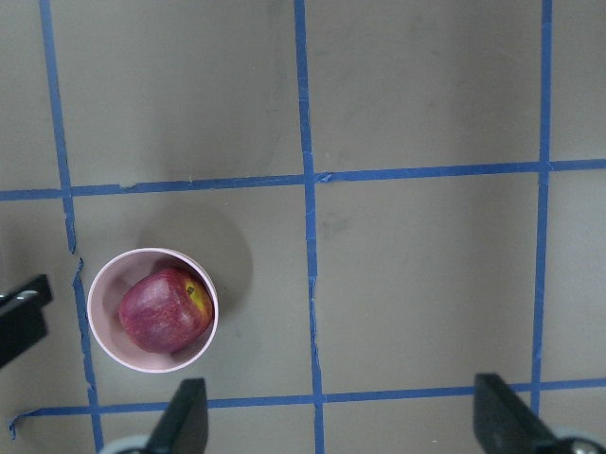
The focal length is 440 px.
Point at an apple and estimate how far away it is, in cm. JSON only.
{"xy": [165, 311], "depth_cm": 39.4}
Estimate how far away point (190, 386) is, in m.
0.138
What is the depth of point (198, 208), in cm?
44.5
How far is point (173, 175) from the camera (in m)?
0.439
